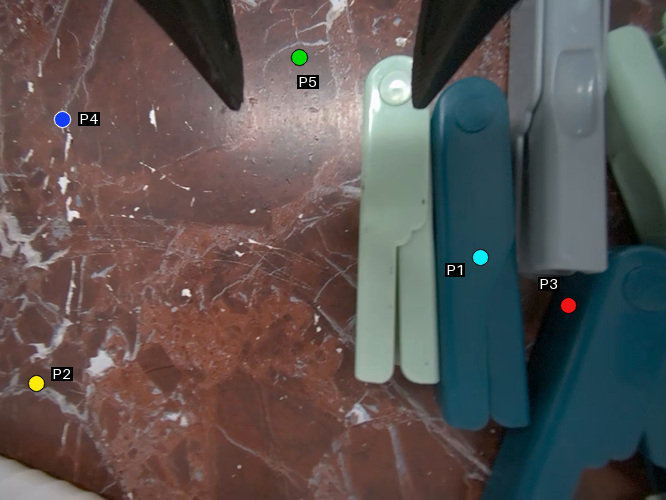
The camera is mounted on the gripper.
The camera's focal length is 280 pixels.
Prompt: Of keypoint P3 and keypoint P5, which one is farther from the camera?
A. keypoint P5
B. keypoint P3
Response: A

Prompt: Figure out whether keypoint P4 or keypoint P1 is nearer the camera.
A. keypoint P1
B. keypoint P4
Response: A

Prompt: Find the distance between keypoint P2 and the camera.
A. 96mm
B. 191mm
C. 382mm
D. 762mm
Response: B

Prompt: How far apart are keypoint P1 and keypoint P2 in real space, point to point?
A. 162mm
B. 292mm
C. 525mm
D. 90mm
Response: B

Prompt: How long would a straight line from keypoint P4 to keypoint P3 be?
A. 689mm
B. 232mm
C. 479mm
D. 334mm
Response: D

